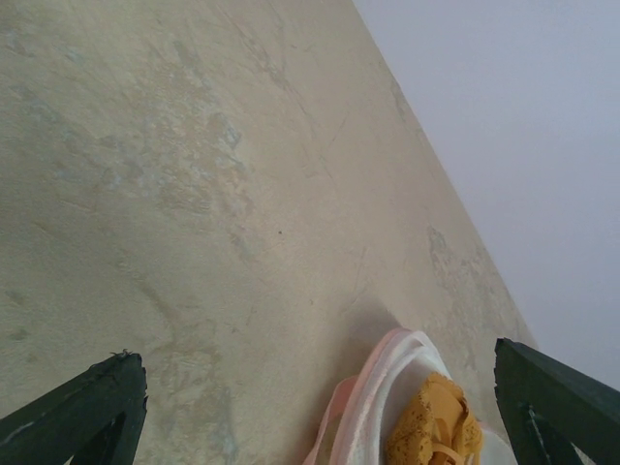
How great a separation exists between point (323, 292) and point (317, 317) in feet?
0.068

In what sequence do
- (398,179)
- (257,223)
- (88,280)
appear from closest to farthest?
(88,280) < (257,223) < (398,179)

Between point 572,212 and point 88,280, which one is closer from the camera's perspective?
point 88,280

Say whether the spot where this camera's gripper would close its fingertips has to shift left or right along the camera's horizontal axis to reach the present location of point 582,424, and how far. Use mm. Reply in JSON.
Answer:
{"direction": "right", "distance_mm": 45}

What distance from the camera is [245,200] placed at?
242 millimetres

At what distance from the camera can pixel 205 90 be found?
24.3 cm

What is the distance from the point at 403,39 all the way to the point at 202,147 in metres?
0.411

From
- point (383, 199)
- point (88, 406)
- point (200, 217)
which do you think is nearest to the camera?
point (88, 406)

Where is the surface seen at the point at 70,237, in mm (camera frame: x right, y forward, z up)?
(-100, 156, -2)

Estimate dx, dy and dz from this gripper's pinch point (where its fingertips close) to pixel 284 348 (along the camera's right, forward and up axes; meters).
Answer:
(-0.018, 0.135, -0.036)

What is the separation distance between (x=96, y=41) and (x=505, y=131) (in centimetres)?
52.4

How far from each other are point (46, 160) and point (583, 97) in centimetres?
58.0

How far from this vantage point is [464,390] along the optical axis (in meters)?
0.418

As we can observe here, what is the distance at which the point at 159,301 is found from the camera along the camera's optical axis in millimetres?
178

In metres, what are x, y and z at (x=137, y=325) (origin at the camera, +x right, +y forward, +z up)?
(-0.077, 0.166, -0.041)

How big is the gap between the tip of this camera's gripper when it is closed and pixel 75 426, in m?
0.052

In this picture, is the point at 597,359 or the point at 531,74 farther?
the point at 597,359

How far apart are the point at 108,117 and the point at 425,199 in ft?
1.317

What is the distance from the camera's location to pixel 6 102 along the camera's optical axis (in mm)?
153

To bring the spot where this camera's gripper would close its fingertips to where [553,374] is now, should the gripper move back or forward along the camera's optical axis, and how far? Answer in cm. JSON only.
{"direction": "back", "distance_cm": 2.3}

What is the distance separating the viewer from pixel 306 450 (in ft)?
0.721

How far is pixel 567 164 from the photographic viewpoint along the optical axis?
533mm

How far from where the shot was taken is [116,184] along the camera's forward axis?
0.178m

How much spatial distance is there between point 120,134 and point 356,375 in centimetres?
21.2

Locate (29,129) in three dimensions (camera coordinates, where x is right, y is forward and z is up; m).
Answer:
(-0.118, 0.156, 0.044)

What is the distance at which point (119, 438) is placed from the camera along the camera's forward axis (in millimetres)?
84
